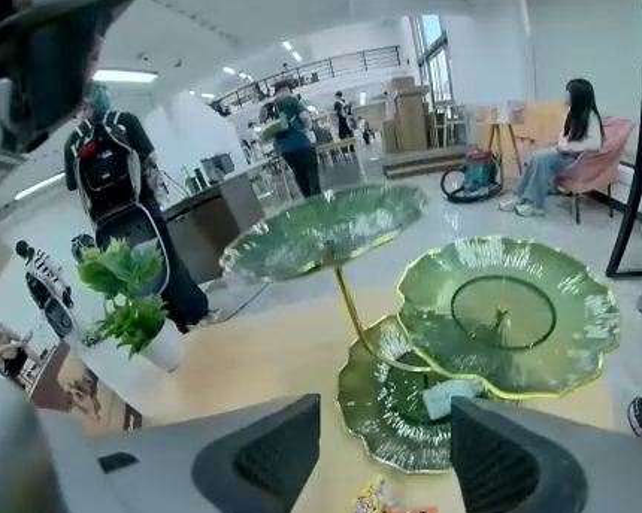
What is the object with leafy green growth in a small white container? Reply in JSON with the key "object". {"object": "potted plant"}
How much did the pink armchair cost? The photo can't show what the armchair cost.
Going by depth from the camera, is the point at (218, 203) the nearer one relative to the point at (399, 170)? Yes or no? Yes.
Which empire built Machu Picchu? The Inca Empire
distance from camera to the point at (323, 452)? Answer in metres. The point at (323, 452) sits about 0.24 m away.
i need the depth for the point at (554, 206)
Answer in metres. About 1.34 m.
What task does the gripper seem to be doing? It seems to be picking up or placing small items at a tiered serving stand.
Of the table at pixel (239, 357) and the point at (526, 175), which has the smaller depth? The table at pixel (239, 357) is closest.
